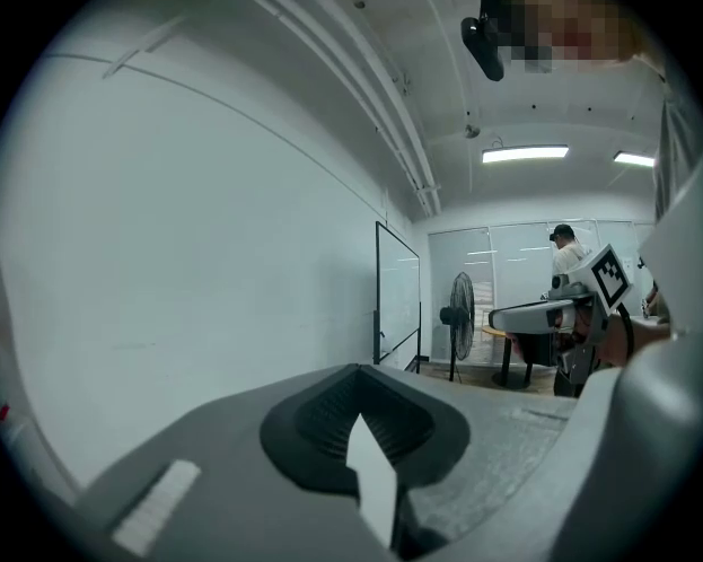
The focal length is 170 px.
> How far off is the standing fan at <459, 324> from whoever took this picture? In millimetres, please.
1294
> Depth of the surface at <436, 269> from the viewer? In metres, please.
2.75
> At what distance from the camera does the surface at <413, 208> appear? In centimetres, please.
305
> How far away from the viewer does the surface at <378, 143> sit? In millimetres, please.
2015
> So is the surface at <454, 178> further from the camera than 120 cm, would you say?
Yes.
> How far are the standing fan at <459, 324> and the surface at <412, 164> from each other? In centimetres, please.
176
